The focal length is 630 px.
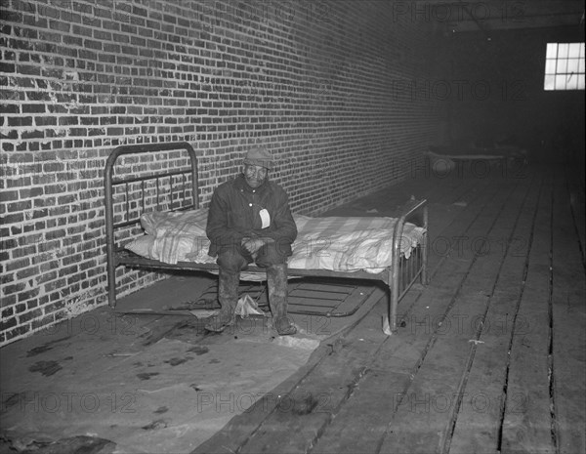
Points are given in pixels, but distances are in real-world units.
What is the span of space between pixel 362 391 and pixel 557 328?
208 centimetres

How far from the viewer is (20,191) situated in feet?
14.5

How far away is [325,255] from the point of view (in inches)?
197

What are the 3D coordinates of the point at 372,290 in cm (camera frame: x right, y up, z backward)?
(77, -61, -605)

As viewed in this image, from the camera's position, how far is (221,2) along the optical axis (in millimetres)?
7031

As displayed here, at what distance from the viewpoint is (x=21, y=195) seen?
14.6ft

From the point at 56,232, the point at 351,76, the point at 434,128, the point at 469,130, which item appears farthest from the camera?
the point at 469,130

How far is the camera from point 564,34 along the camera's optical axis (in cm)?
2392

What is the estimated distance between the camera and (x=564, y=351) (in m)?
4.47

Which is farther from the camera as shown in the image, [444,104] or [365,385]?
[444,104]

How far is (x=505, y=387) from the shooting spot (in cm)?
384

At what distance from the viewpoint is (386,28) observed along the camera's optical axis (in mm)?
14359

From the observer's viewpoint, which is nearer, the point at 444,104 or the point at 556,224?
the point at 556,224

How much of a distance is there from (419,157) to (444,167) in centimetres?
80

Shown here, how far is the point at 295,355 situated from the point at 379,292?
1923 millimetres

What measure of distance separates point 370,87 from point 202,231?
8.87 m

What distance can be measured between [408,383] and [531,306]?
224 cm

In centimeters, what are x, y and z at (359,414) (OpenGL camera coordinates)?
(37, -103, -345)

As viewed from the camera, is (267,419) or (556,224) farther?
(556,224)

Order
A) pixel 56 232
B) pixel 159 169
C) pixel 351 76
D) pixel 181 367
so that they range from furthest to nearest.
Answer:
pixel 351 76, pixel 159 169, pixel 56 232, pixel 181 367

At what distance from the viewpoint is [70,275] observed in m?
5.01

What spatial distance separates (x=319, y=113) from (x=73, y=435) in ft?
26.6

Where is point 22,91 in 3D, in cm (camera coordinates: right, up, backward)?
(-188, 95, -436)
